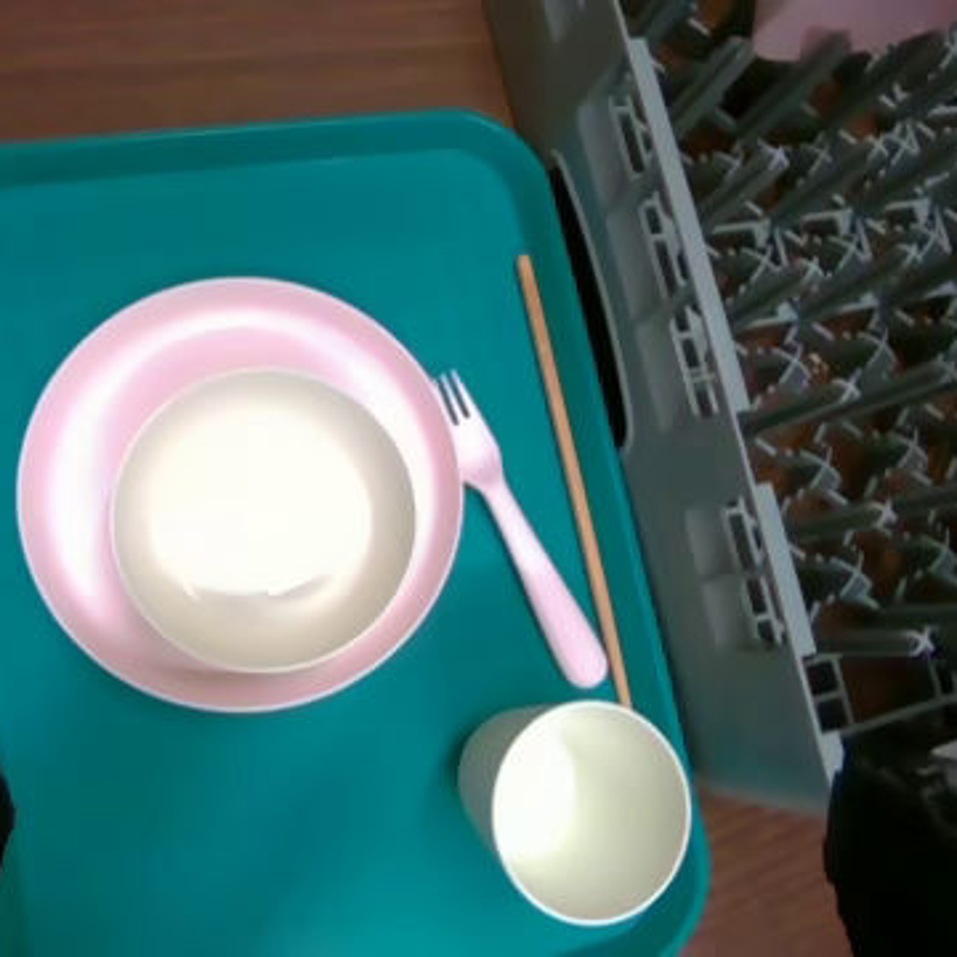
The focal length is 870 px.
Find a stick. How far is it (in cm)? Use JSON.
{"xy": [572, 466], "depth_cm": 41.8}
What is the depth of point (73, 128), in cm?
40.3
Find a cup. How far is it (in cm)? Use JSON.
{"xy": [580, 812], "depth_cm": 35.8}
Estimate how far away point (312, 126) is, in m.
0.410
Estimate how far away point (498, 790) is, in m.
0.304
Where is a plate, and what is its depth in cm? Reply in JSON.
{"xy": [89, 426], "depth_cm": 36.9}
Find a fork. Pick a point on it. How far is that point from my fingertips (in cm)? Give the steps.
Where the fingertips would meet: at (411, 787), depth ≈ 9.5 cm
Fork: at (511, 519), depth ≈ 40.0 cm
Ahead = object depth - fingertip depth = 40.0 - 9.5 = 30.5 cm
Right of the fingertips ≈ 4.3 cm
Down from the fingertips ≈ -1.6 cm
Total distance = sqrt(ahead^2 + right^2 + down^2) = sqrt(30.5^2 + 4.3^2 + (-1.6)^2) = 30.8 cm
